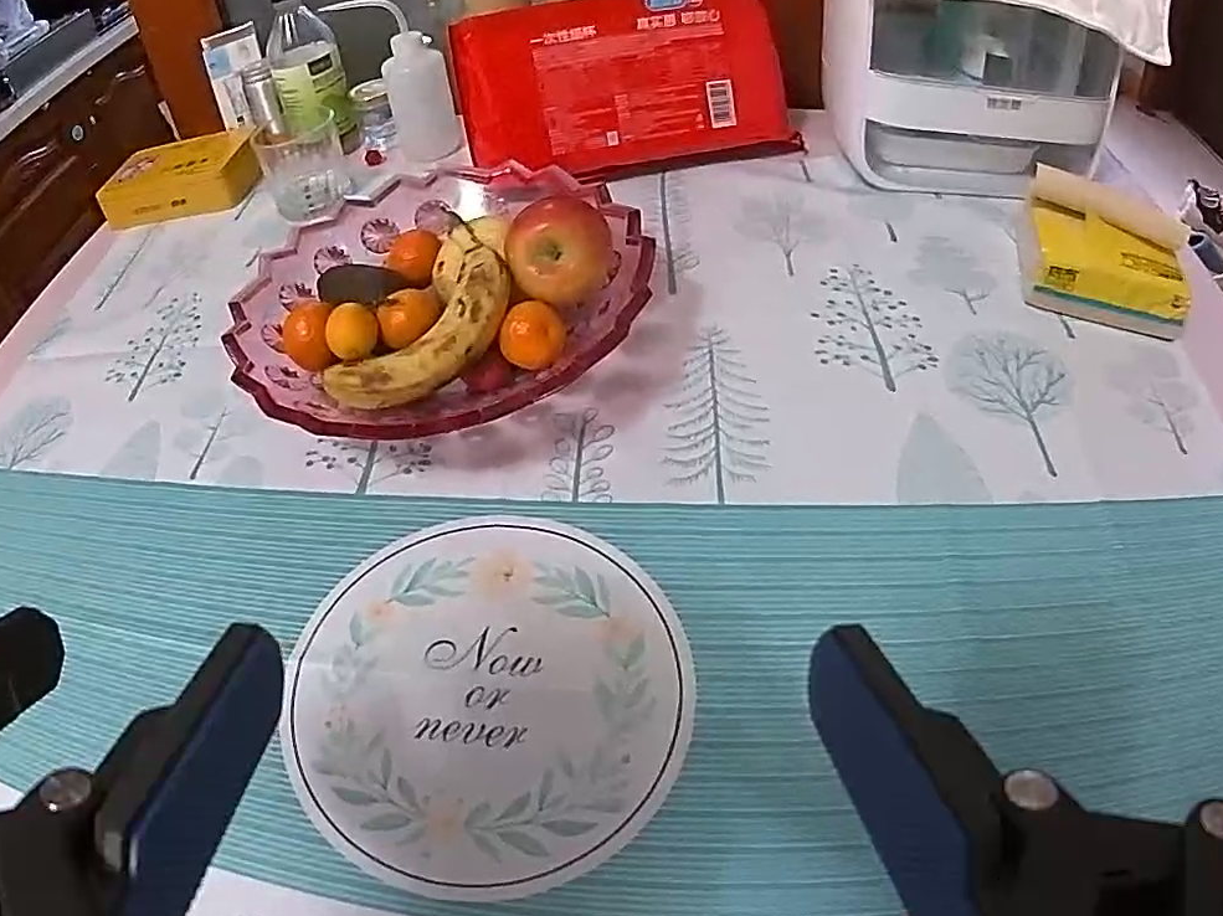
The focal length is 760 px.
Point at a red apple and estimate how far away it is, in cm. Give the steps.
Pixel: (563, 250)
Edge pixels: (541, 198), (579, 305)
Span in pixels = sqrt((579 - 541)^2 + (305 - 198)^2) = 114 px
Real span: about 7.0 cm
Depth = focal length * real span / span in pixels = 760 * 7.0 / 114 = 46.7 cm
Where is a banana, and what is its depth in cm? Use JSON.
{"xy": [438, 334], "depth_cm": 43.6}
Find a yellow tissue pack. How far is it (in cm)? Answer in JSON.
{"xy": [1109, 272], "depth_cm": 42.4}
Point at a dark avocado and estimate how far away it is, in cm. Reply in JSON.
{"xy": [358, 284], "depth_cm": 48.5}
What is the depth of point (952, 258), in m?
0.52
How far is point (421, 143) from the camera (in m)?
0.70
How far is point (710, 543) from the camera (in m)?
0.39
